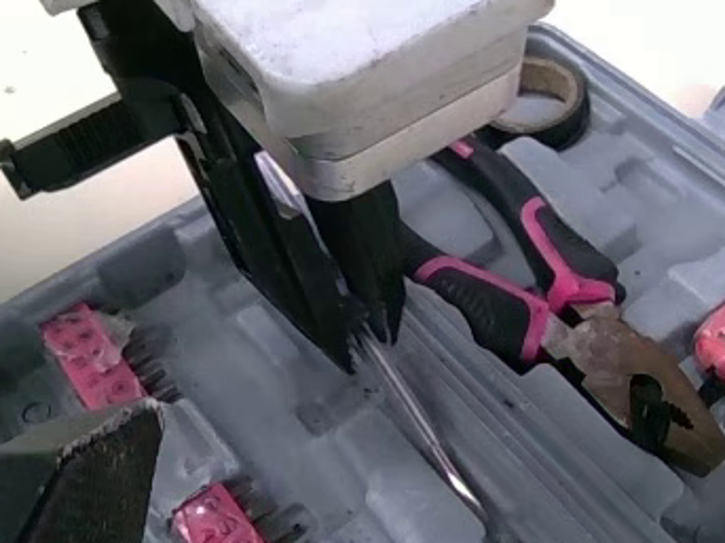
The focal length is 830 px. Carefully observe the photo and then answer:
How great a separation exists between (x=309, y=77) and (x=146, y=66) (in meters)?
0.076

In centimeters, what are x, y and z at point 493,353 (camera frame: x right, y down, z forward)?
(3.8, 2.5, 24.1)

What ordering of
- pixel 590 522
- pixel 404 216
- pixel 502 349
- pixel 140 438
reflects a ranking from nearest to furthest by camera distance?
pixel 140 438 < pixel 590 522 < pixel 502 349 < pixel 404 216

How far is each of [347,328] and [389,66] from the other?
0.122 meters

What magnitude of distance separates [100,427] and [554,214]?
8.17 inches

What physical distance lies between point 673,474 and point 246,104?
15.0 centimetres

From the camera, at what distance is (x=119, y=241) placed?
0.261 meters

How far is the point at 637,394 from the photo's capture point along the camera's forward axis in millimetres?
224

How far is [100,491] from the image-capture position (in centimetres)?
8.0

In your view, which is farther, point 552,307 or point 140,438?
point 552,307

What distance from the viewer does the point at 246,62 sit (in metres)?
0.112

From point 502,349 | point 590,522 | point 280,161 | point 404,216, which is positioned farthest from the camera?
point 404,216

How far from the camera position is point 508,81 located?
12.8 cm

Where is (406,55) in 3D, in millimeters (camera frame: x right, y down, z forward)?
(6, -27, 109)

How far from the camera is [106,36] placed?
6.57 inches

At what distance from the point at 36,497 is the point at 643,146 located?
0.260 meters

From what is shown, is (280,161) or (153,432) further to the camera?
(280,161)

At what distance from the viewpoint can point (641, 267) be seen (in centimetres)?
25.8

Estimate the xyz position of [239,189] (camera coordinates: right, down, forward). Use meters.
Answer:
(-0.027, -0.018, 0.186)

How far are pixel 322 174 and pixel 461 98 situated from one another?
23 mm

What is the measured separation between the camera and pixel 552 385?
0.228 meters

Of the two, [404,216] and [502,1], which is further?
[404,216]

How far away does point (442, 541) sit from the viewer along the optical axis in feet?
0.670
